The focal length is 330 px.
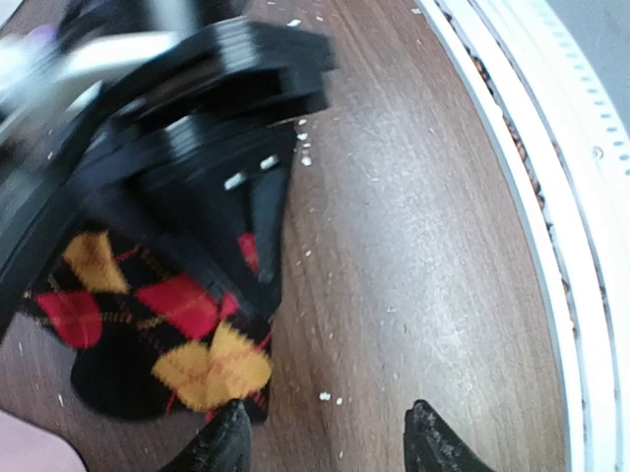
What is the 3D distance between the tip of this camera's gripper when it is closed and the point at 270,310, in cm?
5.5

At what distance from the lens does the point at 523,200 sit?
0.527 ft

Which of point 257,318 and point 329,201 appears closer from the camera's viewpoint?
point 257,318

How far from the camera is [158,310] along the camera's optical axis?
0.141 metres

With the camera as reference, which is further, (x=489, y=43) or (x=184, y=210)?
(x=489, y=43)

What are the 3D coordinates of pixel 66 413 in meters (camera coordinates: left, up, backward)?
(0.155, -0.101, -0.140)

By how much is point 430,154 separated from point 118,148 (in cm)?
14.5

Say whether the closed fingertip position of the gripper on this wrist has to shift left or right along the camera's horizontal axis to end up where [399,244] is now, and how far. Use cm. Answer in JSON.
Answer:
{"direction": "right", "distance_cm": 3.5}

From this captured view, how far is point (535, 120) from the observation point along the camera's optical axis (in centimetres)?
16.9

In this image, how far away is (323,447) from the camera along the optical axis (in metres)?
0.140

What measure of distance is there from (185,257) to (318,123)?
3.97 inches

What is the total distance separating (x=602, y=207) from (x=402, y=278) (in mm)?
145

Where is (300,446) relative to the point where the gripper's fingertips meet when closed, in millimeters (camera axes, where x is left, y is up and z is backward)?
(12, -44, -47)

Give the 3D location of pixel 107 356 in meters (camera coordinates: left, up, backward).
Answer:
(0.111, -0.057, -0.139)

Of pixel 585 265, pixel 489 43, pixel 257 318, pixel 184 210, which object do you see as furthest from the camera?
pixel 489 43

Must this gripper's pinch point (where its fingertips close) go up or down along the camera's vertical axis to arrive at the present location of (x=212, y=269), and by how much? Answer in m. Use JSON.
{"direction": "up", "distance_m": 0.044}

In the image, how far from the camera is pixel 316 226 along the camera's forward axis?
0.520ft

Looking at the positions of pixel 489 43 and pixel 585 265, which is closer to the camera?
pixel 585 265

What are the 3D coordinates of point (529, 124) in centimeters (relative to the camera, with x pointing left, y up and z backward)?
(-12.7, 7.5, -16.9)

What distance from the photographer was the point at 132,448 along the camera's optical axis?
13.8 cm

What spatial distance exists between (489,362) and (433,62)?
176 millimetres

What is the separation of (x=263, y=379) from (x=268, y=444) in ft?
0.144

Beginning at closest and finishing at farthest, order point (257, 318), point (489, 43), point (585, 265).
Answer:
point (257, 318)
point (585, 265)
point (489, 43)

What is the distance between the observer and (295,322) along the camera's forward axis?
151 mm

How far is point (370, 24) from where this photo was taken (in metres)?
0.182

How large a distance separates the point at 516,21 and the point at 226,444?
0.302m

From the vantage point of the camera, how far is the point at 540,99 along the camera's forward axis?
0.562ft
